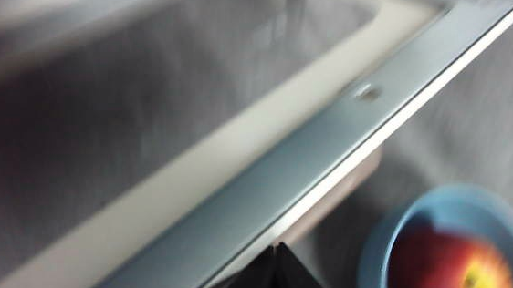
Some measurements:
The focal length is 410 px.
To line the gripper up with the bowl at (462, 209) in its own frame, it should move 121 millimeters to the right and 58 millimeters down.
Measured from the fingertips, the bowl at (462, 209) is 191 millimeters away.
